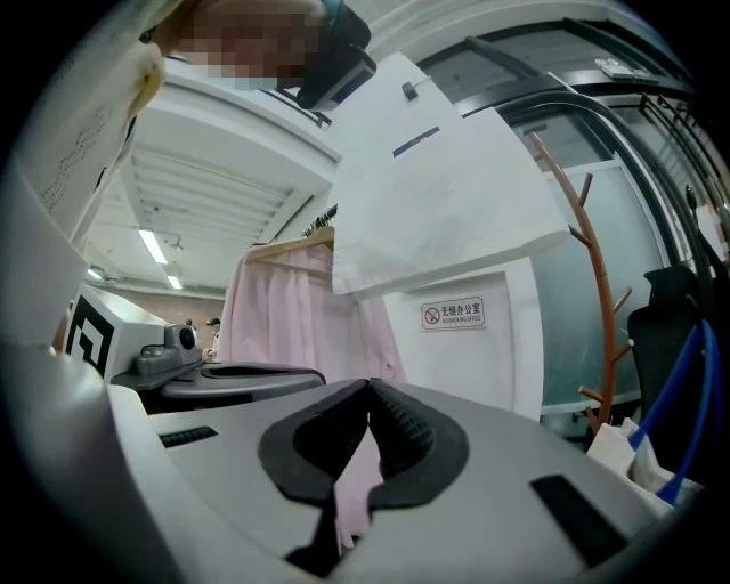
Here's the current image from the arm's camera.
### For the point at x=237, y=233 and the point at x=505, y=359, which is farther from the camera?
The point at x=237, y=233

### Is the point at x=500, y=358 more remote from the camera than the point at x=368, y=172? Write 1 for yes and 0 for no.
0

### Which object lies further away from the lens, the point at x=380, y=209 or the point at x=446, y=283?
The point at x=446, y=283

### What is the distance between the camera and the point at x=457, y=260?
Approximately 0.214 m

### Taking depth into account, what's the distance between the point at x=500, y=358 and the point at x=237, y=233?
Approximately 3.219 m

